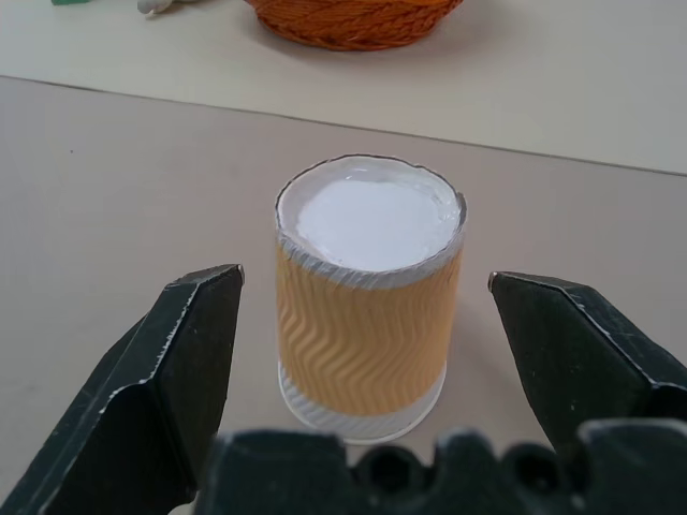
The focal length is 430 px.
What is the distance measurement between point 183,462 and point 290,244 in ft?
0.220

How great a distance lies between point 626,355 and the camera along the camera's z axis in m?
0.062

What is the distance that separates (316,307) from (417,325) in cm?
3.1

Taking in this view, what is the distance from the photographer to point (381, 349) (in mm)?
129

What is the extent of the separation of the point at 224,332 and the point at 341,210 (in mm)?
59

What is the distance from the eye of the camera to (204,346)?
0.237 ft

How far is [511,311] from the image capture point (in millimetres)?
97

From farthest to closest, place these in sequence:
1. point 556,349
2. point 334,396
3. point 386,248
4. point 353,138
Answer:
point 353,138 > point 334,396 > point 386,248 > point 556,349

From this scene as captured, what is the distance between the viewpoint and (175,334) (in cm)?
6.4

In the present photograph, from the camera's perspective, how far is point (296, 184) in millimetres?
137

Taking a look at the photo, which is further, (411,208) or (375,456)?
(411,208)

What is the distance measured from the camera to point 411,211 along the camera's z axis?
0.427 feet

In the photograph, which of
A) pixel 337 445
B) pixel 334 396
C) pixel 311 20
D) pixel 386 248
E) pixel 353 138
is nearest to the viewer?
pixel 337 445

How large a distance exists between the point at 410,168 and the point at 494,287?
0.051 m

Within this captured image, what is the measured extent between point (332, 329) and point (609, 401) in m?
0.077

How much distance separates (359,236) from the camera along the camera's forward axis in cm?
12.2

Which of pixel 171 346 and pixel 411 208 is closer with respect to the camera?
pixel 171 346

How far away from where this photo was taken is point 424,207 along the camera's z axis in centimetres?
13.1

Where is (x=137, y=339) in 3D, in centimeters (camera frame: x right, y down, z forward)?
(-3.0, 1.3, 6.3)

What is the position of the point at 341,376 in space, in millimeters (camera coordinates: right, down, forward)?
(1, 40, 136)

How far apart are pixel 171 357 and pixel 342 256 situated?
0.062m

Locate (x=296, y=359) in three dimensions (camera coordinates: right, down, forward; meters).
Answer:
(-0.014, 0.037, 0.144)

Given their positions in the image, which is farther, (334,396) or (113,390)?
(334,396)
